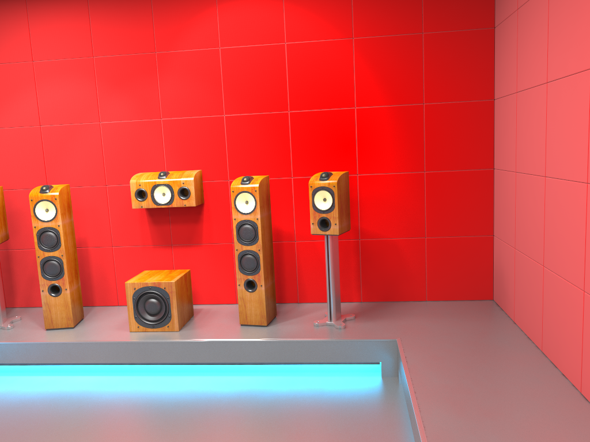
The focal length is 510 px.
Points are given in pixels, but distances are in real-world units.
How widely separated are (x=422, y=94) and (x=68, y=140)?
2.77 metres

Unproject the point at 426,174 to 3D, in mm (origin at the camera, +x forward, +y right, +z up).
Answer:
(3821, 985, 347)

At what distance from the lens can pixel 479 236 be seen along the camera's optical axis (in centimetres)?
385

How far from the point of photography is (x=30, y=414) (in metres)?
3.01

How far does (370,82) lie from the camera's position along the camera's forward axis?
377cm

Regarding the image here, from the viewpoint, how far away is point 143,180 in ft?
12.6

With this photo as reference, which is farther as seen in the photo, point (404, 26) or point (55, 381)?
point (404, 26)

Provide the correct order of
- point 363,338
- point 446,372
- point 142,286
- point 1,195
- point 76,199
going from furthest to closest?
point 76,199 → point 1,195 → point 142,286 → point 363,338 → point 446,372

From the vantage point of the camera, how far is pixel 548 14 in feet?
8.72

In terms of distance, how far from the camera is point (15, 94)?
4.06m

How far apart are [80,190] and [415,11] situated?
292cm

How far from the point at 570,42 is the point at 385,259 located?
6.57ft

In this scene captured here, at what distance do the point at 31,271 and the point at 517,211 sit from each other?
379 cm

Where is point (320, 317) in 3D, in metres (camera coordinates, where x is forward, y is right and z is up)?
(3.71, 0.18, -0.70)

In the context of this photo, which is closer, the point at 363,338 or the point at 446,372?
the point at 446,372

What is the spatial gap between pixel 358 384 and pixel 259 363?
0.74m

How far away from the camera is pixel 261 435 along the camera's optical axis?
2.66 metres

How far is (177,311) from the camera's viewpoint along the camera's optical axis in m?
3.54

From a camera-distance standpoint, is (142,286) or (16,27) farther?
(16,27)

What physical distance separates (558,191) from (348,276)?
69.3 inches

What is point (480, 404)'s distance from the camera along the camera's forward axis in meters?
2.38

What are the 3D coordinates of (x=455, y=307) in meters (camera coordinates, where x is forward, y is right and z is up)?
(3.79, 1.19, -0.64)

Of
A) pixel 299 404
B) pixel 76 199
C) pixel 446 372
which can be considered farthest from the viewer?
pixel 76 199
